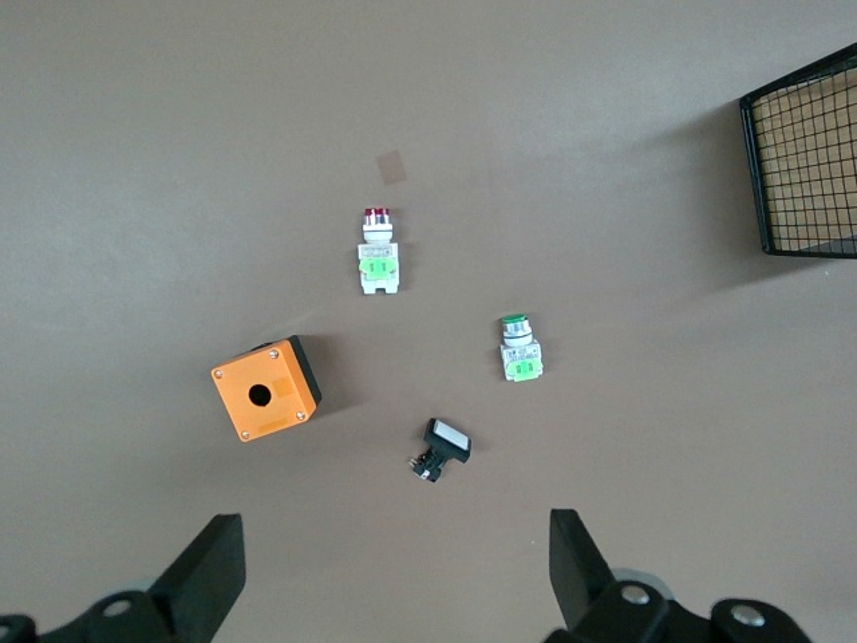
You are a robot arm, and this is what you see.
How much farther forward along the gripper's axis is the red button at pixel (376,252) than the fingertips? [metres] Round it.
~0.35 metres

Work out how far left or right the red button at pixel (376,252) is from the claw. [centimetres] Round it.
4 centimetres to the left

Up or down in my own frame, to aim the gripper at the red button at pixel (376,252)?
up

